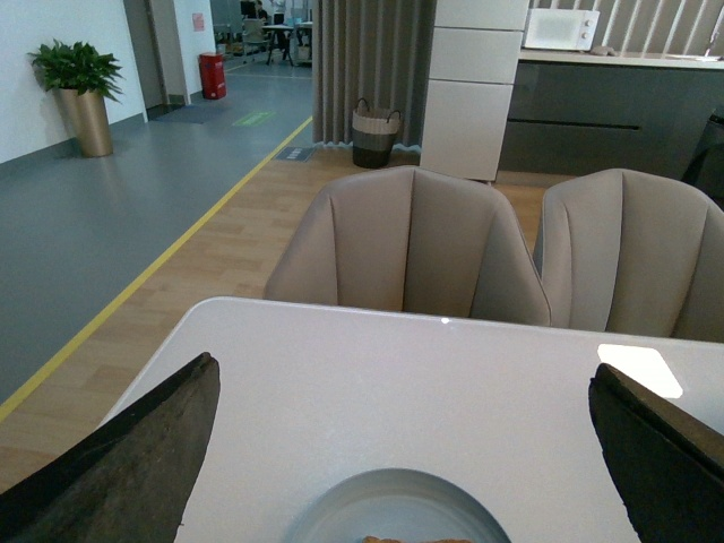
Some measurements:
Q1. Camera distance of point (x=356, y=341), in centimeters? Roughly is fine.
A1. Depth: 67 cm.

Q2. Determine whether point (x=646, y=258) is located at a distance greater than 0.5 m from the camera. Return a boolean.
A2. true

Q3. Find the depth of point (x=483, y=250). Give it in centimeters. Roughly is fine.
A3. Close to 81 cm.

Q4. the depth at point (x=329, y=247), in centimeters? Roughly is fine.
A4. It's 82 cm away.

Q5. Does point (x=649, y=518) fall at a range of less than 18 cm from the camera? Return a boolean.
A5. true

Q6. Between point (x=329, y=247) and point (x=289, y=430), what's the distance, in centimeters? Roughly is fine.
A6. The distance is about 38 cm.

